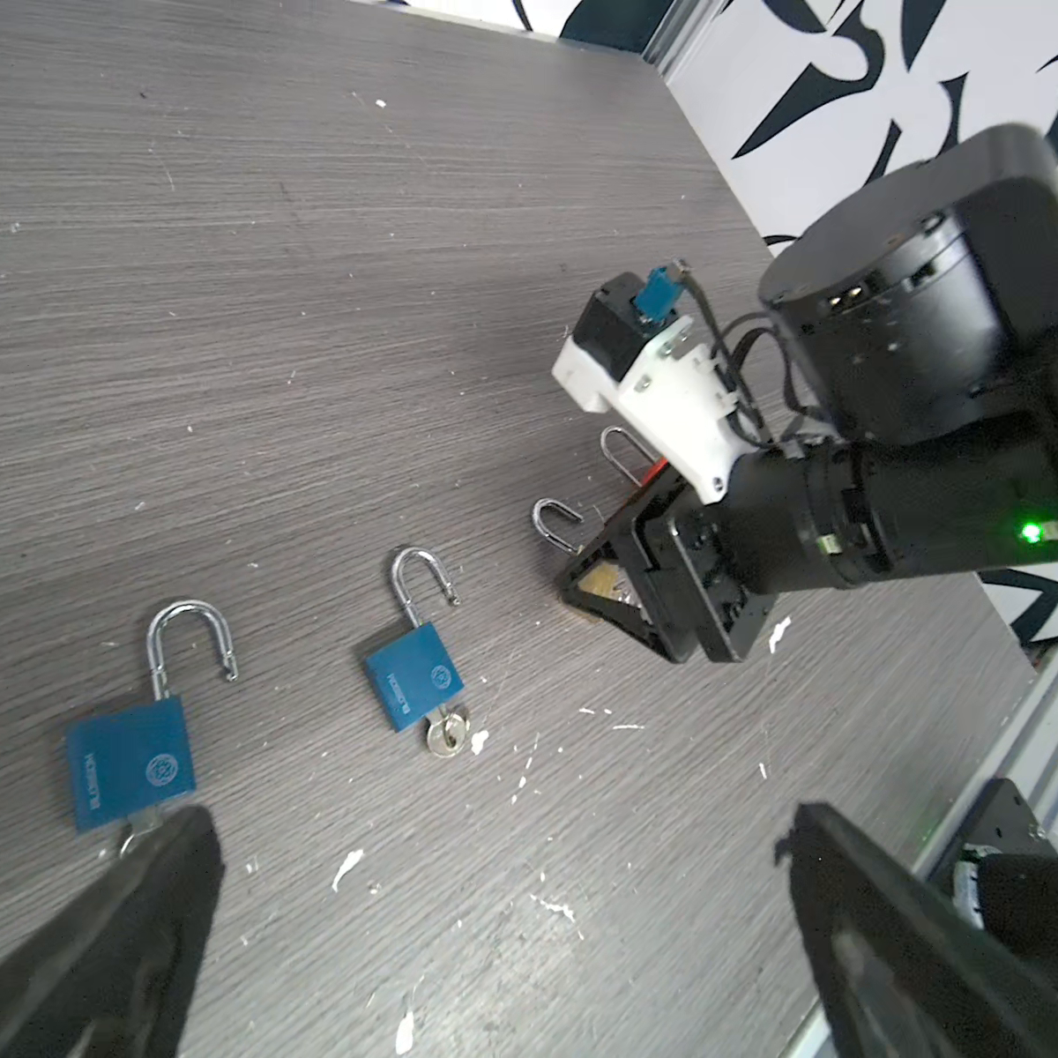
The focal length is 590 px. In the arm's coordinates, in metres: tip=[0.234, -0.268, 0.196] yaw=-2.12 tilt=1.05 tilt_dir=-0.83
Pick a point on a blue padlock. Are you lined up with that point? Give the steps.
Blue padlock: pixel (130, 770)
Where the gripper would land if lowered straight down: (297, 861)
Gap right in the picture ≈ -0.066 m
Gap up in the picture ≈ 0.027 m
Picture right, in the arm's axes = (cos(yaw), sin(yaw)) = (cos(-2.12), sin(-2.12)) = (-0.522, -0.853)
Picture up, in the arm's axes = (-sin(yaw), cos(yaw)) = (0.853, -0.522)
Move = gap right × picture right + gap up × picture up = -0.066 × (-0.522, -0.853) + 0.027 × (0.853, -0.522) = (0.057, 0.042) m
Goal = tip + move = (0.234, -0.268) + (0.057, 0.042) = (0.291, -0.226) m
Distance to move = √(0.057² + 0.042²) = 0.071 m
Lined up (within 0.02 m)? 0.071 ≥ 0.02, so no
